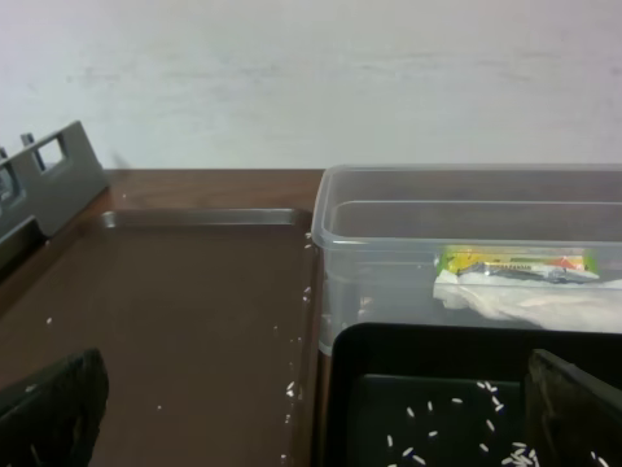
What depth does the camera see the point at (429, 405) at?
Roughly 275 mm.
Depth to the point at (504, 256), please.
Roughly 366 mm.
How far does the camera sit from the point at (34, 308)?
Roughly 378 mm.
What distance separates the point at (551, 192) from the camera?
Roughly 380 mm.
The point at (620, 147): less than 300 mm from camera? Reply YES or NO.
NO.
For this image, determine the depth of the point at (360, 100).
Roughly 560 mm.
